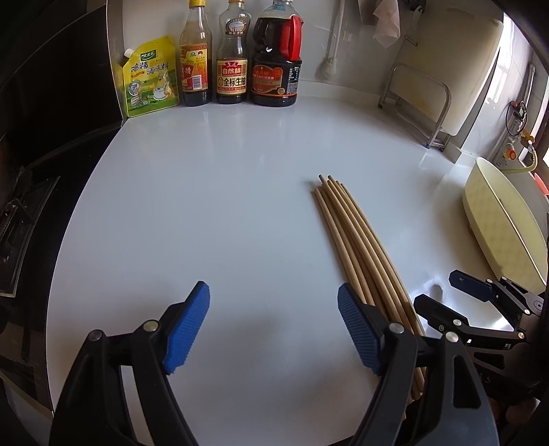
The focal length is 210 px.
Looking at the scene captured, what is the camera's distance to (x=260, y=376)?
11.7 cm

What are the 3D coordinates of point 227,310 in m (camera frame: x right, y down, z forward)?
(-0.034, 0.059, 0.143)

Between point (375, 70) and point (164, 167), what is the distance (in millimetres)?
566

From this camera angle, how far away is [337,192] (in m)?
0.21

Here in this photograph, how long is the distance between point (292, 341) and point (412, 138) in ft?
1.66

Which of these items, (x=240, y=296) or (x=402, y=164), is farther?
(x=402, y=164)

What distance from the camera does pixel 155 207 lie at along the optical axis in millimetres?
194

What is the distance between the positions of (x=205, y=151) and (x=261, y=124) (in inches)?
4.54

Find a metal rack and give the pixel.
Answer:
(445, 107)

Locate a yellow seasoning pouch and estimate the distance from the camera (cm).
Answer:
[151, 79], 29.9 cm

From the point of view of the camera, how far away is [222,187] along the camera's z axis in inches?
8.56

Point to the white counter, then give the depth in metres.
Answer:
[213, 206], 0.200 metres

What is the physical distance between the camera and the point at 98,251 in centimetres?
15.5

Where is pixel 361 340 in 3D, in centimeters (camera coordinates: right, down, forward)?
(3.9, 4.9, 7.9)

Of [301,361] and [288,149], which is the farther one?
[288,149]

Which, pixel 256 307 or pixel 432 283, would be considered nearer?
pixel 256 307

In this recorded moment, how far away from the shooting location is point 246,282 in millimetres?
158

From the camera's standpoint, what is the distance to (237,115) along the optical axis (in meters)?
0.33

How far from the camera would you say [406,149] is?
1.099ft

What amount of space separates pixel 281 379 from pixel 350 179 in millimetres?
229
